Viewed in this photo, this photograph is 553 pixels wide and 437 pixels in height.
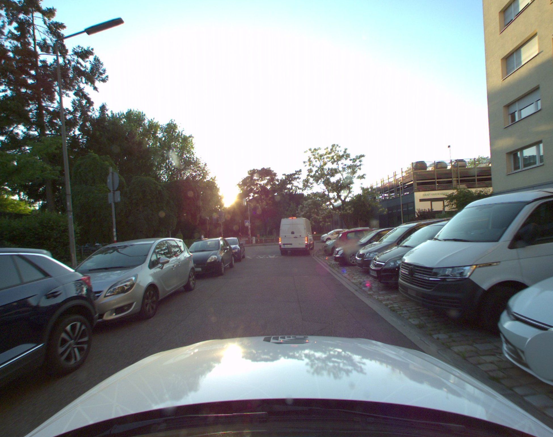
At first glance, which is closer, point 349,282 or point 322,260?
point 349,282

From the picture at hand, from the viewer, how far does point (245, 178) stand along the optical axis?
5723 cm

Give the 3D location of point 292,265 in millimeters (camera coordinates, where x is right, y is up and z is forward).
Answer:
(779, -2256, 13286)

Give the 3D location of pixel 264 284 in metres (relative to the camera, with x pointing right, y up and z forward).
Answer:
(-0.37, -2.00, 8.33)

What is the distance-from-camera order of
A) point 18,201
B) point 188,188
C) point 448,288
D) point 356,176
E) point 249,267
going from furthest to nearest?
point 356,176 → point 18,201 → point 188,188 → point 249,267 → point 448,288

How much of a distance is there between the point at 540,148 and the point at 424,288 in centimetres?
1611

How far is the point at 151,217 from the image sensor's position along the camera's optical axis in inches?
657

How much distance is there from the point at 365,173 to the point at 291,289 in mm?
30625

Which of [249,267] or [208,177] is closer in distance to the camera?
[249,267]

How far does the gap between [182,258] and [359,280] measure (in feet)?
17.8

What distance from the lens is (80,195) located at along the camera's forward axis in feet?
51.2

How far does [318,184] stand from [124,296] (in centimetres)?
3097

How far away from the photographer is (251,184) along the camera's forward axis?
55601 mm

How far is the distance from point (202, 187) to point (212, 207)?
11.8 ft

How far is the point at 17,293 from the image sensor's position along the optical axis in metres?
2.76

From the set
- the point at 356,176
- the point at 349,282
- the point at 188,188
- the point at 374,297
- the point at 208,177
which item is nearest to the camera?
the point at 374,297

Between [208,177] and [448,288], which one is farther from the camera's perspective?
[208,177]

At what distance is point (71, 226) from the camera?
9535 mm

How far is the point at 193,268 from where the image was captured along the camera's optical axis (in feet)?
27.4

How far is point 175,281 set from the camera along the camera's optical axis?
673 centimetres

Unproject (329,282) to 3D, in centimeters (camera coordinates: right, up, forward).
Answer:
(171, -201, 869)

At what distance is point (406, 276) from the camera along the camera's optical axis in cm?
473

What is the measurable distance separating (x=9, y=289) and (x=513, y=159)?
2176 centimetres
